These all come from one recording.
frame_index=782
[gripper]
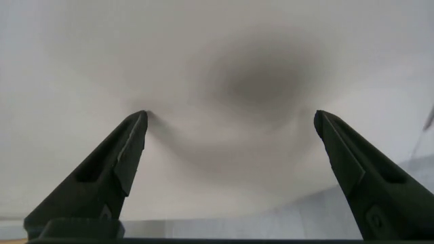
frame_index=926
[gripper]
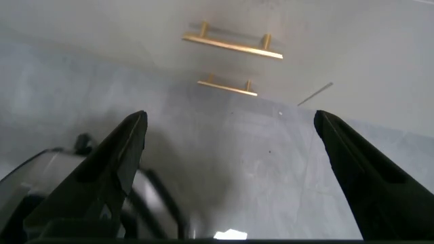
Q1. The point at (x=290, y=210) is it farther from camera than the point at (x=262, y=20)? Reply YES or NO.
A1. YES.

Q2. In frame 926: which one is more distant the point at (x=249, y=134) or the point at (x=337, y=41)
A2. The more distant is the point at (x=249, y=134).

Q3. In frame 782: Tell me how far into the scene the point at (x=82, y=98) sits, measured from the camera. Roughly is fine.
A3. It's roughly 0.13 m from the lens.

